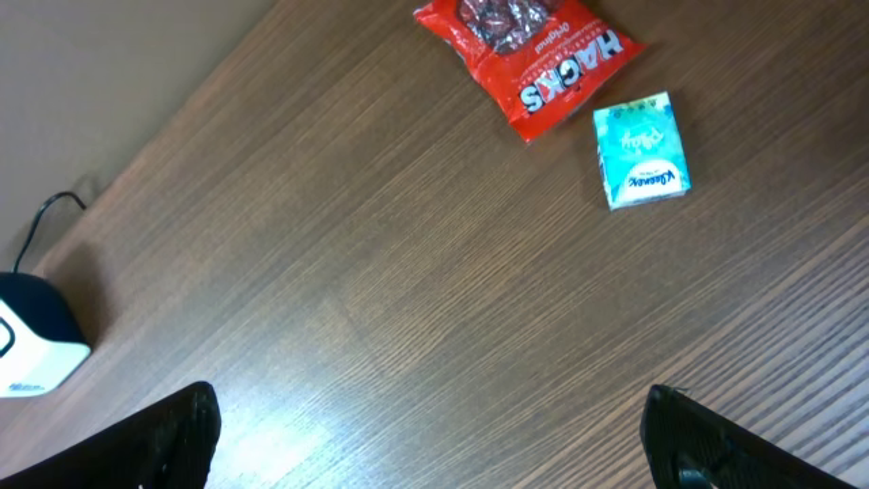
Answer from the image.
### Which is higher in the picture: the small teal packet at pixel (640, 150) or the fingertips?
In the picture, the small teal packet at pixel (640, 150) appears higher than the fingertips.

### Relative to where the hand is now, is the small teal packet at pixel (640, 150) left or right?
Right, no doubt.

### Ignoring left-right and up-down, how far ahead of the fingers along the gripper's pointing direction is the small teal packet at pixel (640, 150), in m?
0.244 metres in the pointing direction.

